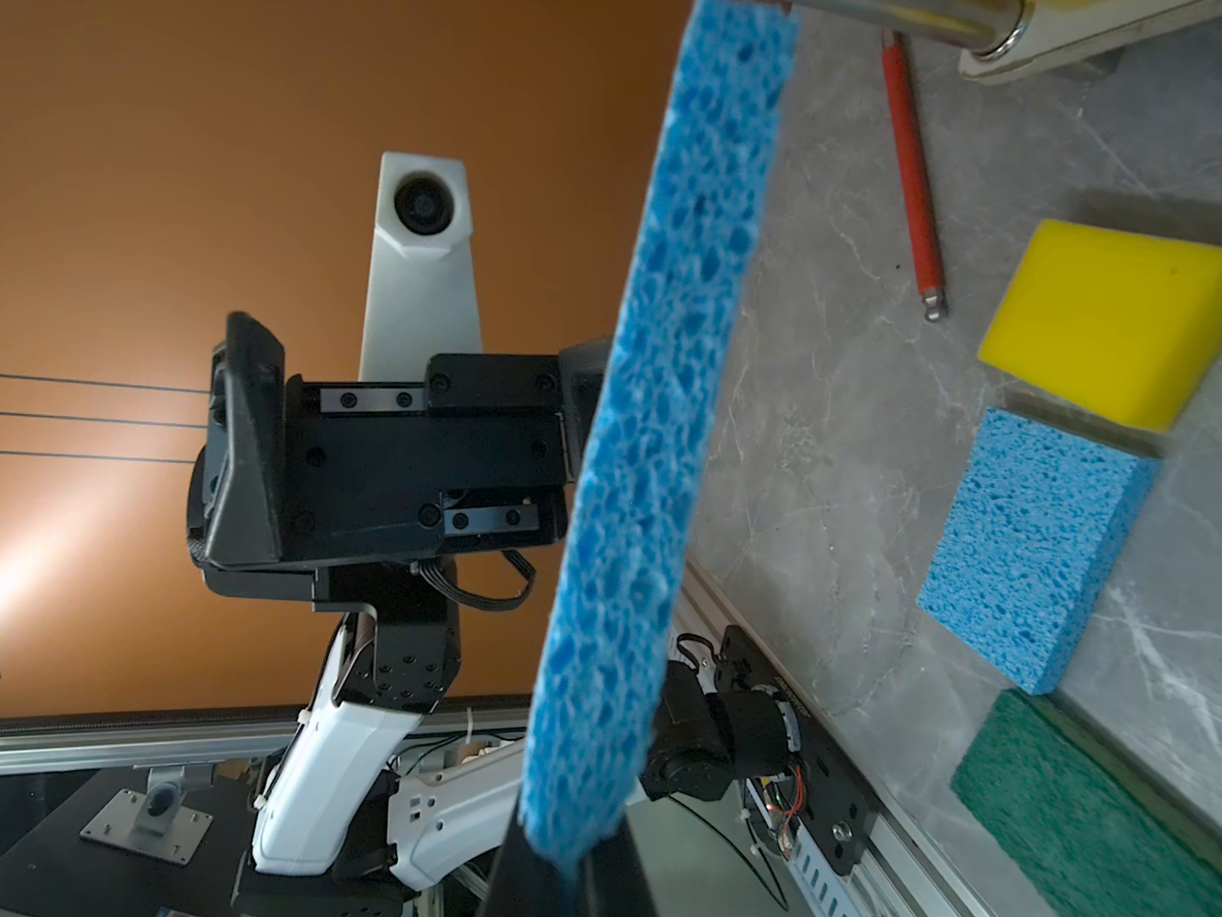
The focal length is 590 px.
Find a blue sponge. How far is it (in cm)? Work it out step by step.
Position in the image: (1050, 496)
Edges: (978, 651), (1075, 436)
Apparent size = √((1075 − 978)² + (651 − 436)²) = 236 px
Real size ≈ 11.8 cm
Depth = focal length × real size ÷ apparent size = 590 × 11.8 ÷ 236 = 29.5 cm
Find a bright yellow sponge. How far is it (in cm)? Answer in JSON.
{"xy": [1120, 314], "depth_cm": 26.0}
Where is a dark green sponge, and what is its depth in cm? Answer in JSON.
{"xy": [1172, 913], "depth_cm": 23.7}
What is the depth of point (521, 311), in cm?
64.9
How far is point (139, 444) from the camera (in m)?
0.602
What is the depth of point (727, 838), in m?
0.568
